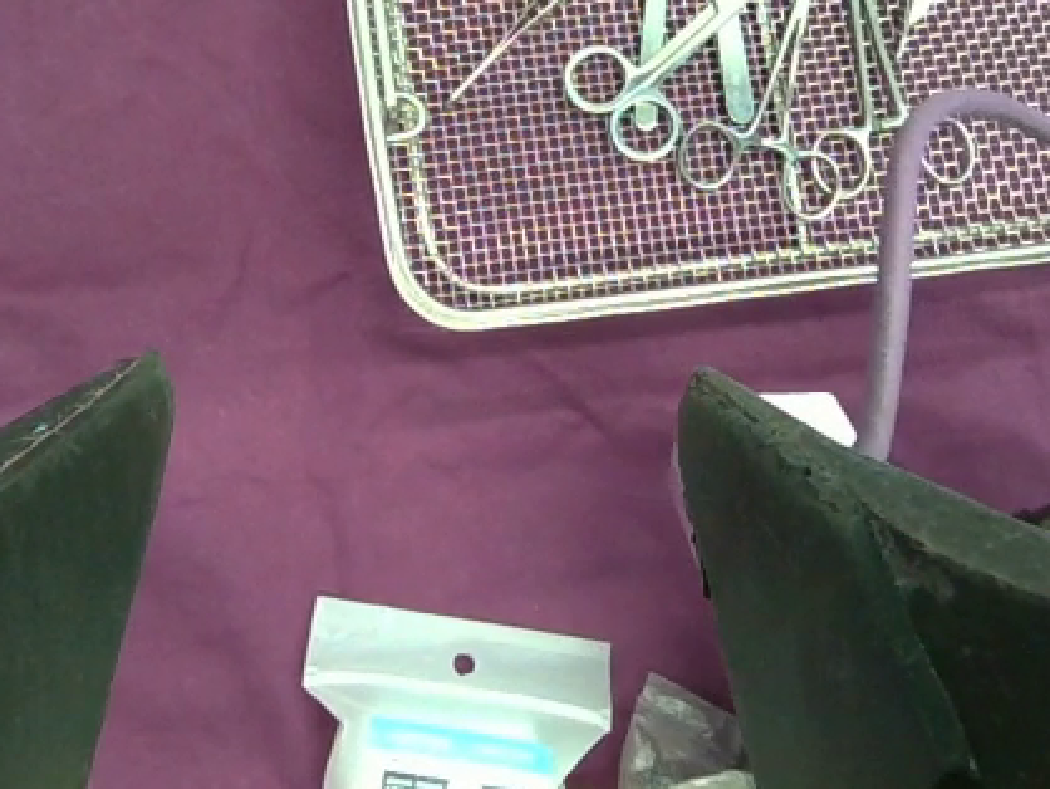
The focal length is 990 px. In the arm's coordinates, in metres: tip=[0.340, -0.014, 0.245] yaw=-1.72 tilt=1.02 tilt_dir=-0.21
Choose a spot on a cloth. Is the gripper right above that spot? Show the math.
Cloth: at (3, 94)
Spot straight below the gripper: (377, 398)
Gap right in the image: about -0.147 m
Gap up in the image: about 0.117 m
Image right, in the arm's axes = (cos(yaw), sin(yaw)) = (cos(-1.72), sin(-1.72)) = (-0.149, -0.989)
Image up, in the arm's axes = (-sin(yaw), cos(yaw)) = (0.989, -0.149)
Move = gap right * image right + gap up * image up = -0.147 * (-0.149, -0.989) + 0.117 * (0.989, -0.149) = (0.138, 0.128) m
New position = tip + move = (0.340, -0.014) + (0.138, 0.128) = (0.478, 0.114) m
Distance to move = sqrt(0.138^2 + 0.128^2) = 0.188 m
Lined up (within 0.02 m)? 0.188 >= 0.02, so no
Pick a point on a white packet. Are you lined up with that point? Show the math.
White packet: at (465, 717)
Spot straight below the gripper: (377, 398)
Gap right in the image: about 0.030 m
Gap up in the image: about -0.109 m
Image right, in the arm's axes = (cos(yaw), sin(yaw)) = (cos(-1.72), sin(-1.72)) = (-0.149, -0.989)
Image up, in the arm's axes = (-sin(yaw), cos(yaw)) = (0.989, -0.149)
Move = gap right * image right + gap up * image up = 0.030 * (-0.149, -0.989) + (-0.109) * (0.989, -0.149) = (-0.112, -0.013) m
New position = tip + move = (0.340, -0.014) + (-0.112, -0.013) = (0.228, -0.027) m
Distance to move = sqrt((-0.112)^2 + (-0.013)^2) = 0.113 m
Lined up (within 0.02 m)? 0.113 >= 0.02, so no
